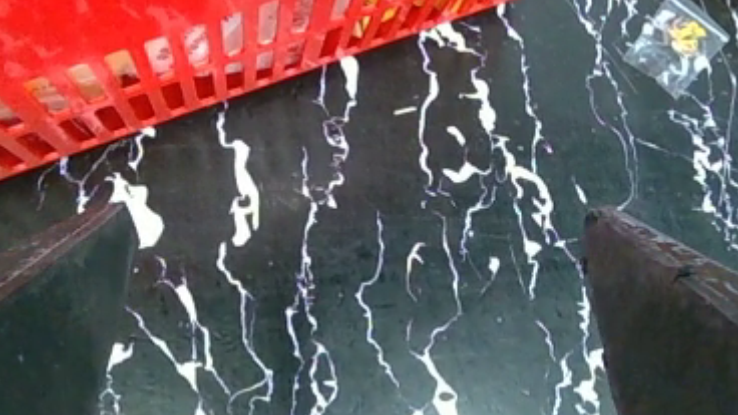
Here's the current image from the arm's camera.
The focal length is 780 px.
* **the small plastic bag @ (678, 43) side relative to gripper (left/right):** Right
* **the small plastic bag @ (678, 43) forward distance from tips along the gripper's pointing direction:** 0.226 m
